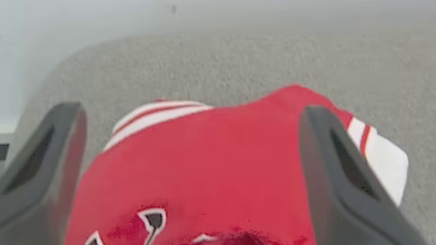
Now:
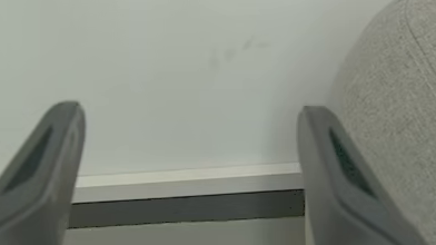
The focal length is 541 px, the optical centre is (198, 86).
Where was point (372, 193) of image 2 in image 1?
on the gripper
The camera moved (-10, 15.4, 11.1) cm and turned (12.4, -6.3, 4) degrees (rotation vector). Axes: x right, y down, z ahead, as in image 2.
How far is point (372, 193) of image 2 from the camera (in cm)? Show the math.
Match in image 1: it moves with the camera, so can't triangulate
Estimated depth ≈ 8.8 cm
